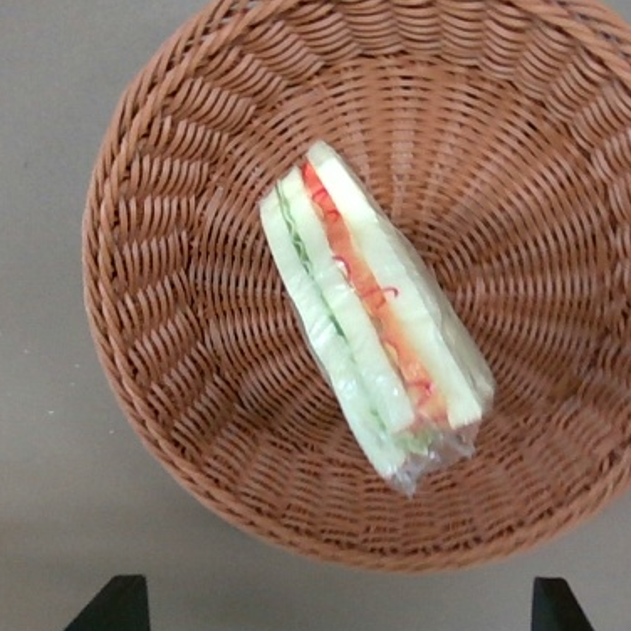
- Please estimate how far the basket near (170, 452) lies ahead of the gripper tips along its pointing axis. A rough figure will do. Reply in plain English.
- To be level with the basket near (170, 452), the gripper must still advance 16 cm.
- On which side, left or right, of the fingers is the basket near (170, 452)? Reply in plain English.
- The basket near (170, 452) is positioned to the gripper's left.
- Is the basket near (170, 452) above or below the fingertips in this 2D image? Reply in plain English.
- In the 2D image, the basket near (170, 452) is above the fingertips.
